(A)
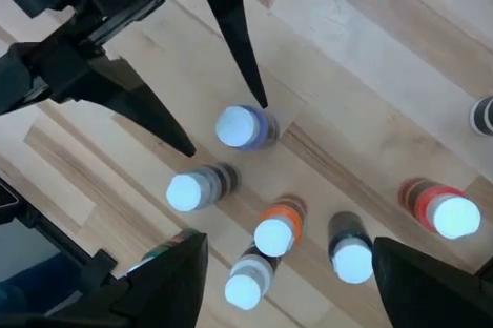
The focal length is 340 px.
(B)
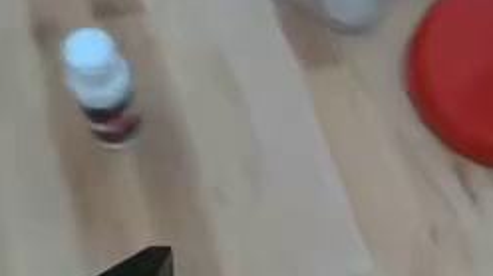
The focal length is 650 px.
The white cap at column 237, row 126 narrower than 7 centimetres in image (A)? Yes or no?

Yes.

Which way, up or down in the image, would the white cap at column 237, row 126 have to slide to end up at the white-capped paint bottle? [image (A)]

Down.

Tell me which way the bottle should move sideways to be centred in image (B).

Right.

